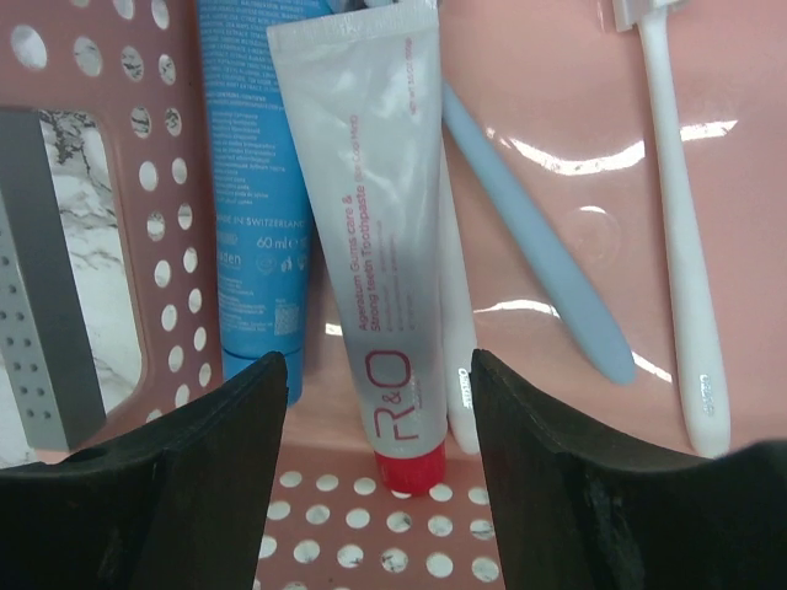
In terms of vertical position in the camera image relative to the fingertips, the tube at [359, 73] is further up.
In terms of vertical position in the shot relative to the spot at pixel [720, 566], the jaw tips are further up.
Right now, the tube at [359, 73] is 3.3 in from the gripper tips.
